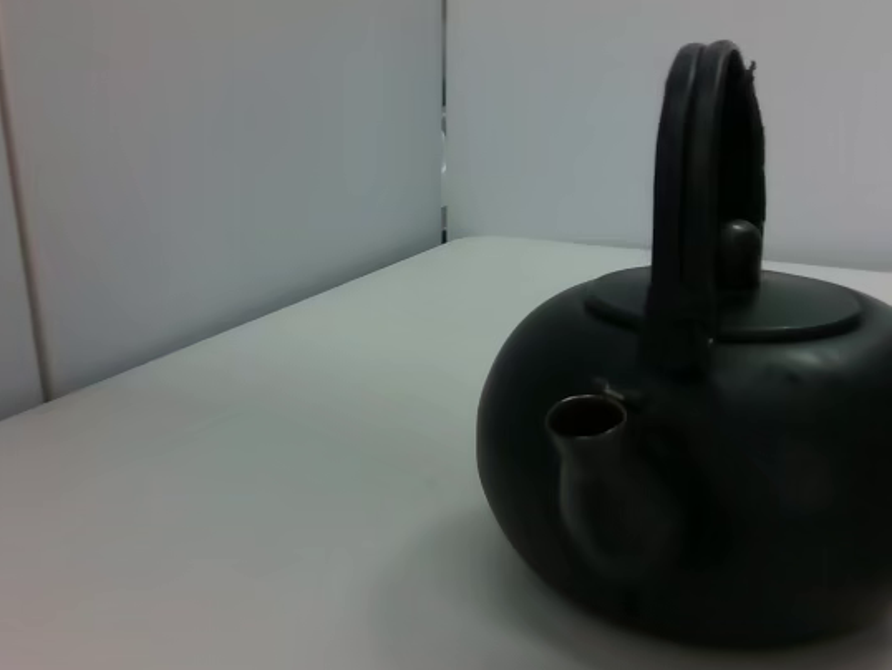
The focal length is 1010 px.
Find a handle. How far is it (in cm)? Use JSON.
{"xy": [693, 213], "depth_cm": 24.1}
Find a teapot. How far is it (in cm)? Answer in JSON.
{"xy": [710, 496], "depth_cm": 24.1}
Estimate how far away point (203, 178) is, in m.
0.555
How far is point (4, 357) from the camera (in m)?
0.461
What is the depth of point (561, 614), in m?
0.296
